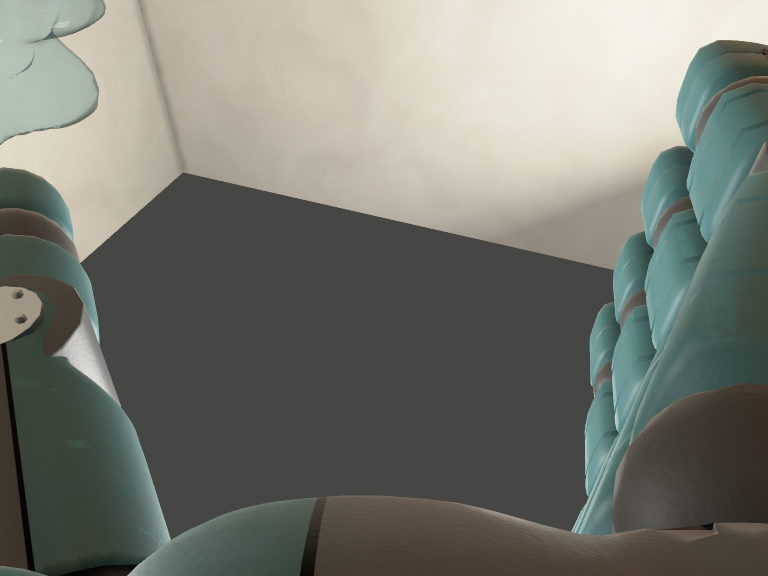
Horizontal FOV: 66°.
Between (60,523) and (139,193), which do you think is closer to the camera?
(60,523)

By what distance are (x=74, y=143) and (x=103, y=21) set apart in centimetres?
49.8

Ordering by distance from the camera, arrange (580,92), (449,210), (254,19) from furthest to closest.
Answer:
(449,210)
(254,19)
(580,92)

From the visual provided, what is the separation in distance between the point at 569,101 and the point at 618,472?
2.283 meters

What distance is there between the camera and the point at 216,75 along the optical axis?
2598 millimetres

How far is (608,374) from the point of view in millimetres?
179

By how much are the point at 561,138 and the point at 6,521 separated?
2.354 meters

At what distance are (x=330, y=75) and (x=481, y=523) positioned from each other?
8.310 ft

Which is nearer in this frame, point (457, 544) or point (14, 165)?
point (457, 544)

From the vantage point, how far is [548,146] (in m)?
2.275

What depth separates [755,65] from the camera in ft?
0.422

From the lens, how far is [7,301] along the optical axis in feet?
0.364

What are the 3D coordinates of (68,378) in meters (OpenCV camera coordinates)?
(-0.054, 0.016, 0.102)

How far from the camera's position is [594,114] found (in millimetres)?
2134

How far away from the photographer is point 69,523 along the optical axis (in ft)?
0.260

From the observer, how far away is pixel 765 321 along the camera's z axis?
0.056m

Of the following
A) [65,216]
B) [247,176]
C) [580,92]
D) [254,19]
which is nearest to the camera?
[65,216]

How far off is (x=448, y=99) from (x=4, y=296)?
7.624 ft

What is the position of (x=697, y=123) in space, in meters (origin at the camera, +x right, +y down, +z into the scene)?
(0.072, -0.038, 0.135)

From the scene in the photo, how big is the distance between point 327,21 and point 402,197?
2.627ft

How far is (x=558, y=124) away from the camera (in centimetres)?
220.5

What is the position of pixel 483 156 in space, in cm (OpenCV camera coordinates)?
(40.6, -53.7, 240.1)
